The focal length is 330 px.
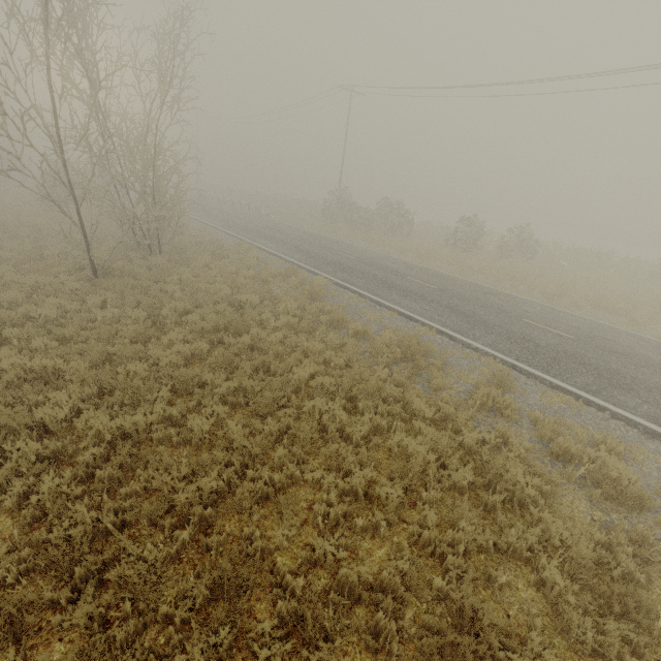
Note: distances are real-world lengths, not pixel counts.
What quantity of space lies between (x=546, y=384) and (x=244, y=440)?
26.6 feet

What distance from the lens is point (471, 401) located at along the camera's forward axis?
25.2 feet

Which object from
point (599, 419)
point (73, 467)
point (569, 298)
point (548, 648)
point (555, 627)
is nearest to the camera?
point (548, 648)

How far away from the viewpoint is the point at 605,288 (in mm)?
18938

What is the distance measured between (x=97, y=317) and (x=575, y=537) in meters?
12.2

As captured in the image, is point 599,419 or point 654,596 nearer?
point 654,596

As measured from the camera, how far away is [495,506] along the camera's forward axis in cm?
547

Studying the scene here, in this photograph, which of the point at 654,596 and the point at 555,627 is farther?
the point at 654,596

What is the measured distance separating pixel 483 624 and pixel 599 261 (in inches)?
1149

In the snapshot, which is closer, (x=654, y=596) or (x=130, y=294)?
(x=654, y=596)

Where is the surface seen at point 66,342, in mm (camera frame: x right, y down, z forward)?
(-7261, 327, 9094)

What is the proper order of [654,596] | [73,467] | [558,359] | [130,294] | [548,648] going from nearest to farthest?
[548,648] < [654,596] < [73,467] < [558,359] < [130,294]

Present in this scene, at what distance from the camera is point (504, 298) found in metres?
15.2

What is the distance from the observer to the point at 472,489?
5910 mm

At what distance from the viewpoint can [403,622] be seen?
390 cm

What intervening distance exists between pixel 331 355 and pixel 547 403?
563cm

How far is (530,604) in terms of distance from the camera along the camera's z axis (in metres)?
4.18

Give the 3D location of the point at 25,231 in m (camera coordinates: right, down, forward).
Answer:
(-16.74, -5.41, 18.12)

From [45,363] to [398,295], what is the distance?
11.7 m

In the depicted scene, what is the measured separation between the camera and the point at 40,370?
23.6 feet

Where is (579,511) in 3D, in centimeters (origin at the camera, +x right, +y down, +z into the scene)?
(424, 308, 562)

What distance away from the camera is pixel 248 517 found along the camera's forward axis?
16.6 feet
